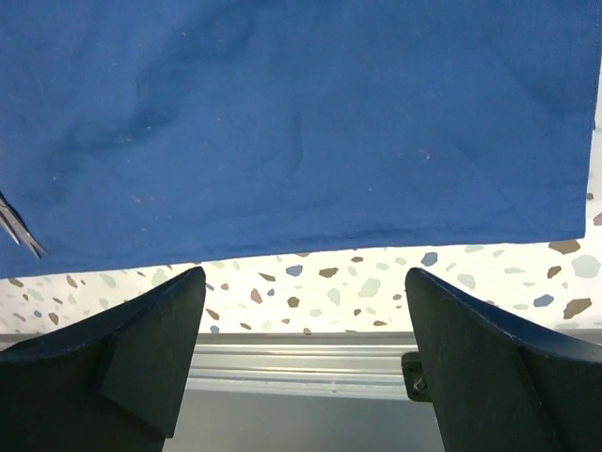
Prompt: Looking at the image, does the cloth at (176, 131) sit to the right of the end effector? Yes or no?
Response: no

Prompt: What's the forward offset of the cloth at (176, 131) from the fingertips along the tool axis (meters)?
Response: 0.155 meters

